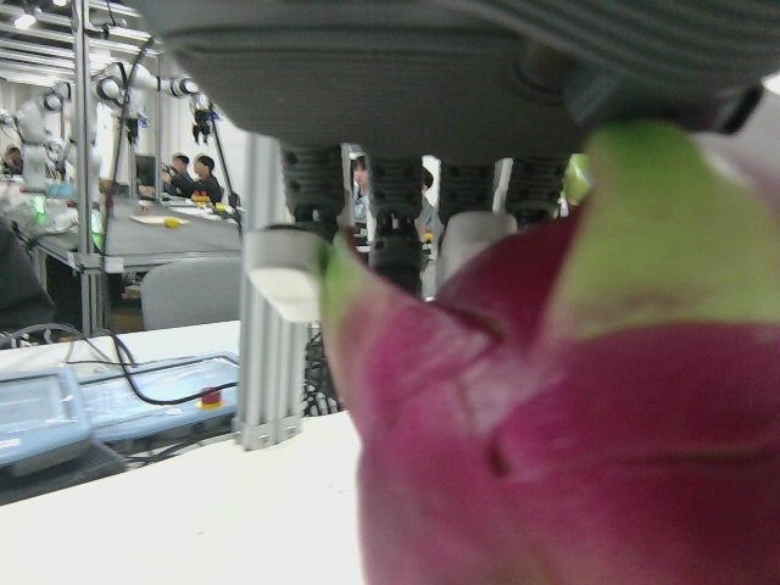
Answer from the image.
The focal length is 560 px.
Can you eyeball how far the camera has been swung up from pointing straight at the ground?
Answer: 77 degrees
